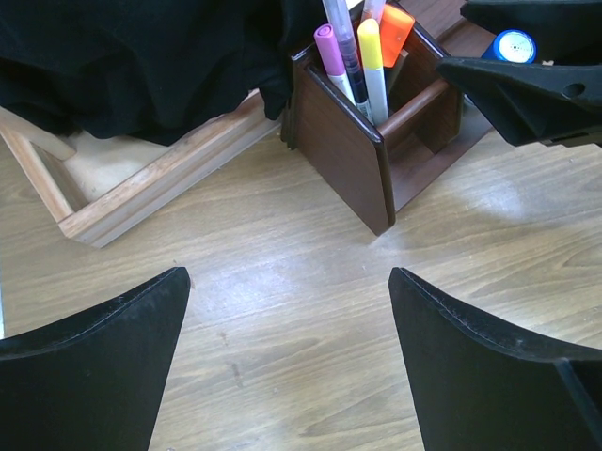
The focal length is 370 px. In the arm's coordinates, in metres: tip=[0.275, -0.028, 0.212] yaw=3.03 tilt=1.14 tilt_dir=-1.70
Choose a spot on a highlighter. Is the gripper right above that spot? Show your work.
Highlighter: pixel (369, 35)
Where the gripper would land: (293, 305)
Offset right in the image ≈ 0.047 m
Offset up in the image ≈ 0.146 m
Image right, in the arm's axes = (cos(yaw), sin(yaw)) = (cos(3.03), sin(3.03)) = (-0.994, 0.111)
Image up, in the arm's axes = (-sin(yaw), cos(yaw)) = (-0.111, -0.994)
Move = offset right × image right + offset up × image up = 0.047 × (-0.994, 0.111) + 0.146 × (-0.111, -0.994) = (-0.063, -0.140) m
Target = tip + move = (0.275, -0.028) + (-0.063, -0.140) = (0.212, -0.168) m
Length of the move = √((-0.063)² + (-0.140)²) = 0.154 m
Lined up (within 0.02 m)? 0.154 ≥ 0.02, so no
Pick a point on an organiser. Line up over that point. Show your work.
Organiser: pixel (381, 166)
Where the gripper would land: (293, 305)
Offset right in the image ≈ 0.062 m
Offset up in the image ≈ 0.085 m
Image right, in the arm's axes = (cos(yaw), sin(yaw)) = (cos(3.03), sin(3.03)) = (-0.994, 0.111)
Image up, in the arm's axes = (-sin(yaw), cos(yaw)) = (-0.111, -0.994)
Move = offset right × image right + offset up × image up = 0.062 × (-0.994, 0.111) + 0.085 × (-0.111, -0.994) = (-0.071, -0.078) m
Target = tip + move = (0.275, -0.028) + (-0.071, -0.078) = (0.204, -0.106) m
Length of the move = √((-0.071)² + (-0.078)²) = 0.105 m
Lined up already (within 0.02 m)? 0.105 ≥ 0.02, so no
